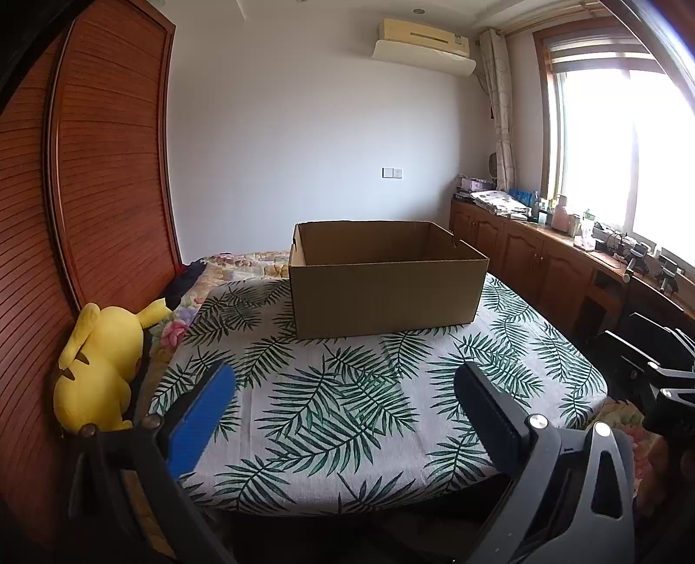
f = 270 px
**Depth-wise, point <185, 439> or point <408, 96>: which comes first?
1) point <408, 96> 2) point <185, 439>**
2) point <185, 439>

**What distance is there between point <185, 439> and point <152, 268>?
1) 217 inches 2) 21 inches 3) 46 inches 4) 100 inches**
3) 46 inches

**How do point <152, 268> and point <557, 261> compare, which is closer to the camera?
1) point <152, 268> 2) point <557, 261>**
1) point <152, 268>

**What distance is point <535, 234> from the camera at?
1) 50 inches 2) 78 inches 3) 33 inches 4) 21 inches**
1) 50 inches

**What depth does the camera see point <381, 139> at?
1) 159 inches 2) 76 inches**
2) 76 inches

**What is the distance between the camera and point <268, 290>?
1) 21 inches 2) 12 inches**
1) 21 inches

